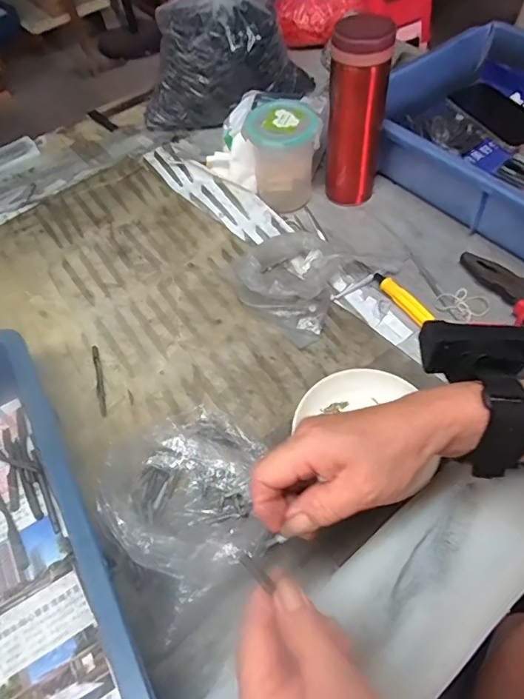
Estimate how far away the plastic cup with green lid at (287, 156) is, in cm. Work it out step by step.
Edge pixels: (282, 99), (282, 213)
Actual span: about 13.3 cm
Span in the image = 213 - 99 = 114 px
Focal length: about 490 px
Distance = focal length * actual span / span in the image = 490 * 13.3 / 114 = 57.2 cm
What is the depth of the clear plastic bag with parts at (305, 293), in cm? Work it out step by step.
Edge pixels: (293, 341), (390, 257)
Actual span: about 13.8 cm
Span in the image = sqrt((390 - 293)^2 + (341 - 257)^2) = 128 px
Distance = focal length * actual span / span in the image = 490 * 13.8 / 128 = 52.8 cm
